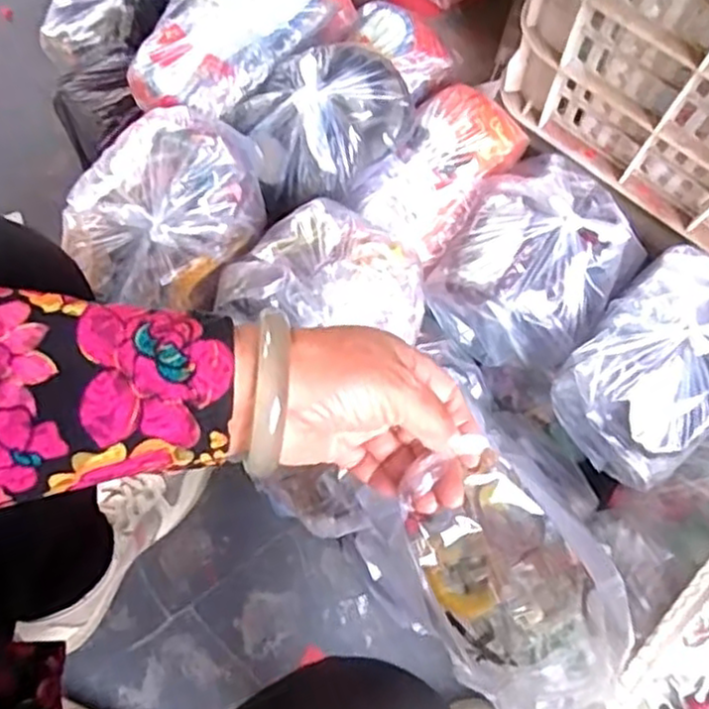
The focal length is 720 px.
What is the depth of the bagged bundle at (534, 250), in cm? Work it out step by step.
Edge pixels: (601, 184), (467, 354)
Real size ≈ 17.2 cm
Size in pixels = sqrt((601 - 467)^2 + (354 - 184)^2) = 216 px
Distance from the camera = focal length * real size / size in pixels = 720 * 17.2 / 216 = 57.3 cm
